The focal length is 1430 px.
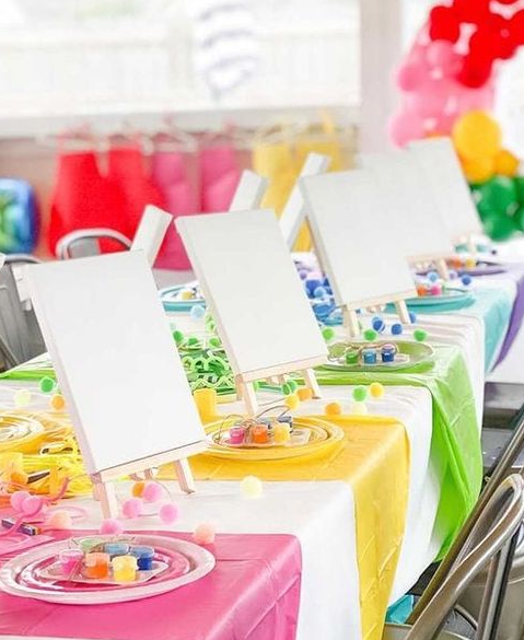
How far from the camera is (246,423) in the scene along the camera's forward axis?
7.64ft

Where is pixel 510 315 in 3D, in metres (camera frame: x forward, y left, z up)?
(3.97, -0.69, 0.01)

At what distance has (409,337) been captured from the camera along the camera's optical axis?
10.4 ft

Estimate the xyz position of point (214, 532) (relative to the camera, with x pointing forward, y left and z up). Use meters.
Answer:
(1.85, 0.06, -0.28)

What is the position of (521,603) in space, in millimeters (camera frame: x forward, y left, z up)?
(2310, -422, -460)

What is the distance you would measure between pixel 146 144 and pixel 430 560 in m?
4.46

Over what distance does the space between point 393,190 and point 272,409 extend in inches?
49.2

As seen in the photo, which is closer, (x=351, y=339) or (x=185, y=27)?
(x=351, y=339)

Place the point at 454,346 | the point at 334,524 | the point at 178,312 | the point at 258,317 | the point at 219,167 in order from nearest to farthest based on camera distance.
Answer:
1. the point at 334,524
2. the point at 258,317
3. the point at 454,346
4. the point at 178,312
5. the point at 219,167

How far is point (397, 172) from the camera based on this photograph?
3.91 metres

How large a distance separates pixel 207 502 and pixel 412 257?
5.98 feet

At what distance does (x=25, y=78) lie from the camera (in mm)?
7324

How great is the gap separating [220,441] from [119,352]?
1.20 ft

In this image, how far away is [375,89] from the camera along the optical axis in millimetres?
6472

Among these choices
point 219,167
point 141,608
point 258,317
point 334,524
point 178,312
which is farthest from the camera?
point 219,167

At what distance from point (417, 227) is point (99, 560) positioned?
2.27 meters

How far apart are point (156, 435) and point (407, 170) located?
2.13 metres

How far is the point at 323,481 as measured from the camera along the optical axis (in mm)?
2080

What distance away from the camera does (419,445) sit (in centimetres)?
254

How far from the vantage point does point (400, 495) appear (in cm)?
237

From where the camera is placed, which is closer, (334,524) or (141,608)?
(141,608)

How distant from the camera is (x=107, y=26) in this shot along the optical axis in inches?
283

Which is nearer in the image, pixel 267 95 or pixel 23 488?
pixel 23 488
